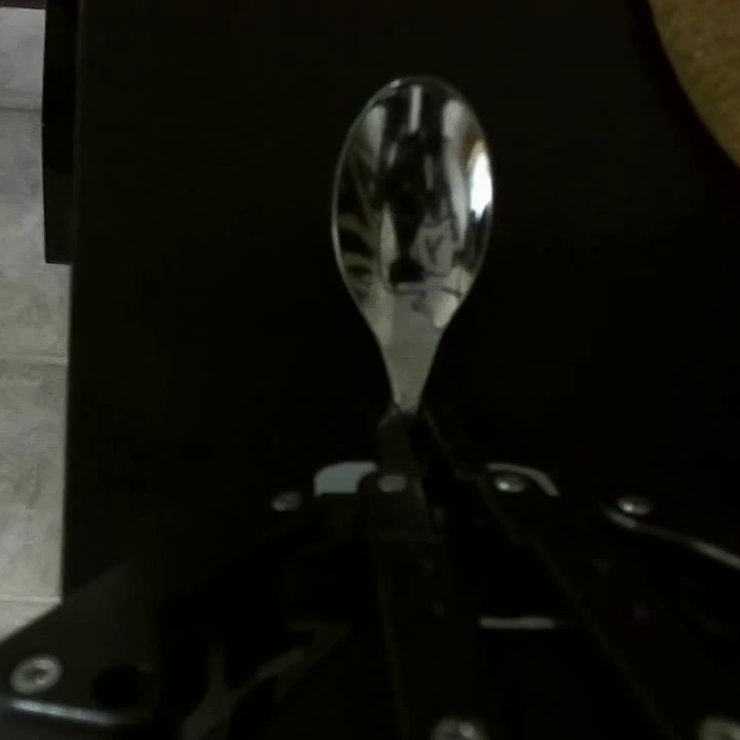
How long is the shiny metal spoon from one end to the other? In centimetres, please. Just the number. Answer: 7.5
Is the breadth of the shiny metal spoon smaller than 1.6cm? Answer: No.
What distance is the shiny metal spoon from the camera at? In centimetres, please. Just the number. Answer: 16.8
